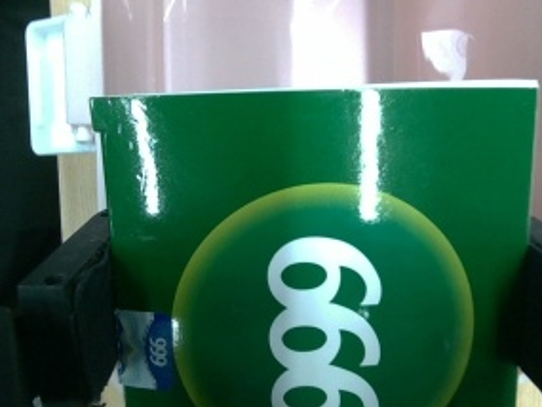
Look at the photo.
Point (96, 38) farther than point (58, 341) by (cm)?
Roughly 6 centimetres.

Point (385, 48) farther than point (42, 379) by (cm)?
Roughly 20 centimetres.

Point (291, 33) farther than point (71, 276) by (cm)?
Roughly 20 centimetres.

